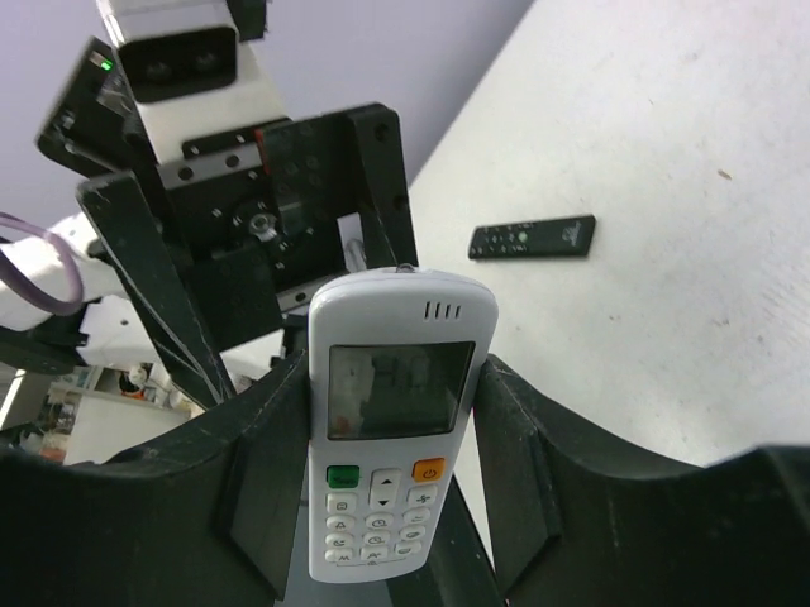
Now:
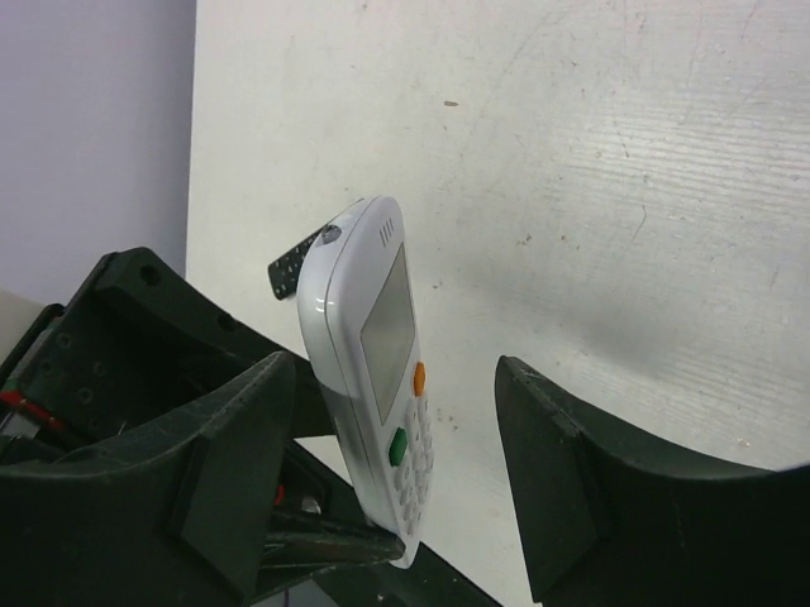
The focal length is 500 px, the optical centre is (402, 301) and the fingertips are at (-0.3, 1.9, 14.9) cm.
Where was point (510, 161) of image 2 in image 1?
[751, 250]
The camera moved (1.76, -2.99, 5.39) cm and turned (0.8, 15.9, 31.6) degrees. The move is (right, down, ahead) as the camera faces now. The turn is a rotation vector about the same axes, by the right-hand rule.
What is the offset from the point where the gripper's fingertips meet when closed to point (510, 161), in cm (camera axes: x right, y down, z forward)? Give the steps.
Match in image 1: (751, 250)
Lens distortion: small, but the point shifts too little to triangulate reliably
Depth ~ 32.5 cm
Right of the camera = (x - centre x) * depth / focal length = (510 - 402) * 32.5 / 500 = 7.0 cm
Down from the camera = (y - centre y) * depth / focal length = (161 - 301) * 32.5 / 500 = -9.1 cm
From the fingertips = (right, down, depth) - fingertips = (7.0, -9.1, 32.5) - (-0.3, 1.9, 14.9) = (7.3, -11.0, 17.6) cm
If I closed now, would that point be between the fingertips? no
